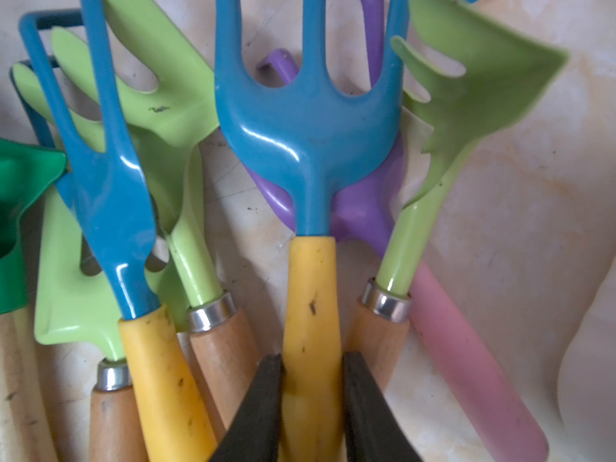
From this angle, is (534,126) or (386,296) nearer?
(386,296)

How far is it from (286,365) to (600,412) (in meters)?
0.14

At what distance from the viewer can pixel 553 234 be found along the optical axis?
135 mm

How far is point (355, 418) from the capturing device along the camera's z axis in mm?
68

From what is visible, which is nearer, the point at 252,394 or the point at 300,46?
the point at 252,394

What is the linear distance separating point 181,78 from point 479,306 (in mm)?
165

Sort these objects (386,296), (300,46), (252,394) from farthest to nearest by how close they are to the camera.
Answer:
(300,46)
(386,296)
(252,394)

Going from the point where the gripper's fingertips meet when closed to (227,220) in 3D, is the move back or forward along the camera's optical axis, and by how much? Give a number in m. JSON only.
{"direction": "forward", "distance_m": 0.028}

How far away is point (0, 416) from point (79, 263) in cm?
6.1

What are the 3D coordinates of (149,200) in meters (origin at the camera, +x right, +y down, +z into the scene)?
(-0.050, -0.009, 0.081)

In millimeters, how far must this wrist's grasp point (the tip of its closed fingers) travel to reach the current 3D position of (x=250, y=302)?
46

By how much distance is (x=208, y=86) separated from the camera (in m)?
0.09

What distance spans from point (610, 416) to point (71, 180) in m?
0.23

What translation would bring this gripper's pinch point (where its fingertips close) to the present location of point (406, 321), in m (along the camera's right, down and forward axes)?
(0.038, -0.016, 0.007)

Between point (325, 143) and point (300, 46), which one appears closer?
point (325, 143)

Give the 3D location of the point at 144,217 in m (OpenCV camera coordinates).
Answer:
(-0.053, -0.004, 0.084)

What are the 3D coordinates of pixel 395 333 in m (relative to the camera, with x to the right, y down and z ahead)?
(0.034, 0.037, 0.100)

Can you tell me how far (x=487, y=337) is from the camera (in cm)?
13.4

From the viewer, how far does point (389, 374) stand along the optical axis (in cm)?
10.2

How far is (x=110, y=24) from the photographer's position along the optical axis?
0.276 feet

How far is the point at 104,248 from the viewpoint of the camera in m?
0.09

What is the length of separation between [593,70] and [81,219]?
24.4 centimetres

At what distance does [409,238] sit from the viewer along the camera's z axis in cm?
10.0

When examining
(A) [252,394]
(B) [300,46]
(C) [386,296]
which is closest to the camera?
(A) [252,394]

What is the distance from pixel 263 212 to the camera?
0.410ft

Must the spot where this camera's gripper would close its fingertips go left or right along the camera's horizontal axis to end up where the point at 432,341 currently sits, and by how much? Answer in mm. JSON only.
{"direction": "right", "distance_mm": 53}
